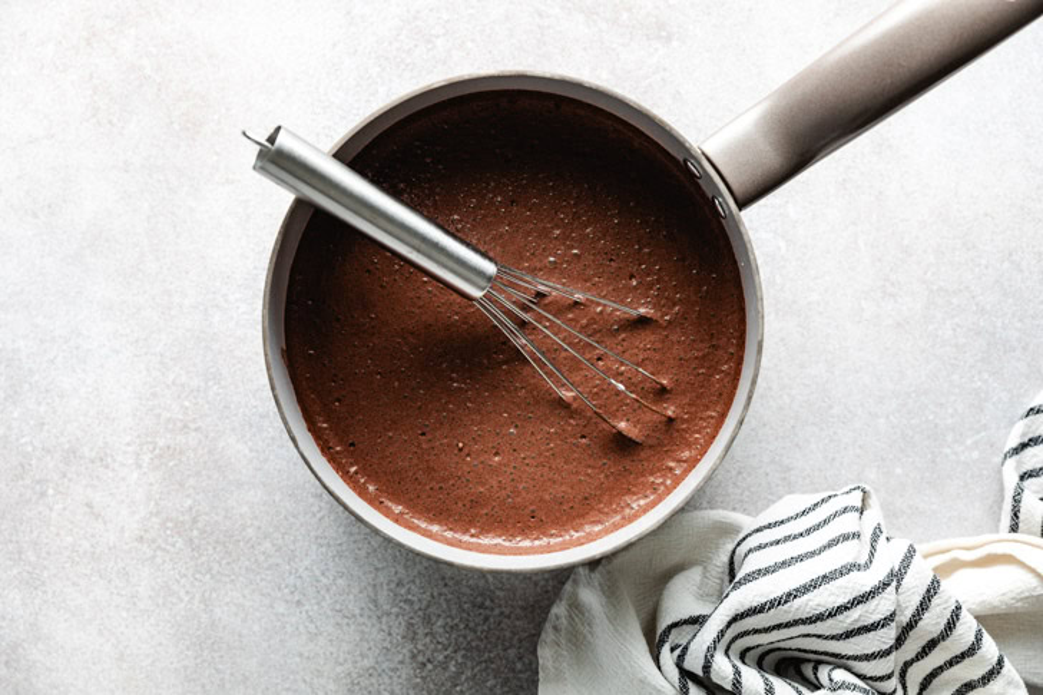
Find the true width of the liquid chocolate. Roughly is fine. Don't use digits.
seventeen centimetres
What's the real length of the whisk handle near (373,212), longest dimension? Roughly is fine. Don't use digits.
ten centimetres
